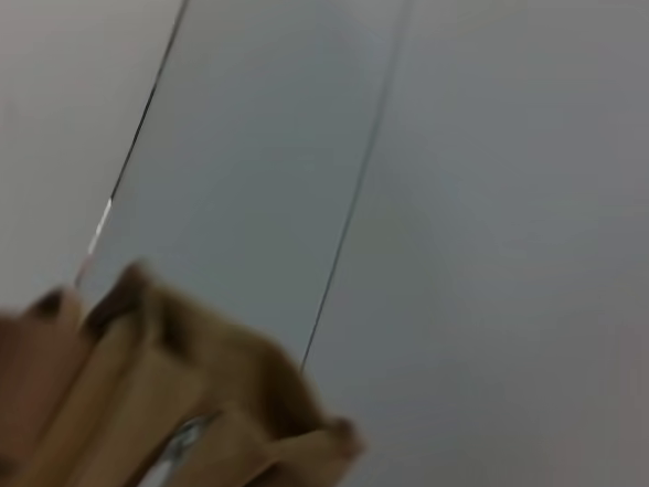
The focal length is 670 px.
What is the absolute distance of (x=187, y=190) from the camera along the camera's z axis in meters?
0.84

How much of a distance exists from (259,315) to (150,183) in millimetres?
287

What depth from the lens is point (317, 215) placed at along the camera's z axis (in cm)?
70.9

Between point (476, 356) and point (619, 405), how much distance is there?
0.11 m

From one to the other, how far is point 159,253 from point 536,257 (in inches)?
18.03

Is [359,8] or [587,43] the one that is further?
[359,8]

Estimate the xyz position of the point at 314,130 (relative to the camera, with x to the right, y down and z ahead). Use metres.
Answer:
(-0.012, -0.128, 0.757)

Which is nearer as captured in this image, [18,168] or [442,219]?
[442,219]

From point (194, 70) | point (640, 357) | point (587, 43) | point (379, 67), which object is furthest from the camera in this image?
point (194, 70)

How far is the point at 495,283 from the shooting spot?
0.58 metres

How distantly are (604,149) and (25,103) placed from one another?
658 mm

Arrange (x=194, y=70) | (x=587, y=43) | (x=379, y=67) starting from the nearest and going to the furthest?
(x=587, y=43) → (x=379, y=67) → (x=194, y=70)

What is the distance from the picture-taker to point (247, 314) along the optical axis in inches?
27.90

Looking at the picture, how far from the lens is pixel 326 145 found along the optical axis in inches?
29.08

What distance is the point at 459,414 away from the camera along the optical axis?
553 millimetres

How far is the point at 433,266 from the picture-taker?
0.61 m

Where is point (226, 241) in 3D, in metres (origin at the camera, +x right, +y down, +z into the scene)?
(-0.112, -0.003, 0.766)

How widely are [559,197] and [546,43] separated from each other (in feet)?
0.52

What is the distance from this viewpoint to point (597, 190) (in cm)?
55.7

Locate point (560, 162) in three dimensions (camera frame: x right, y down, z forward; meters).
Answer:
(0.204, -0.070, 0.583)

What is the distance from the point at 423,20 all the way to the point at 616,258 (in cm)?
34.1

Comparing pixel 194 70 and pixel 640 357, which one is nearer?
pixel 640 357

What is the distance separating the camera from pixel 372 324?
2.054 feet
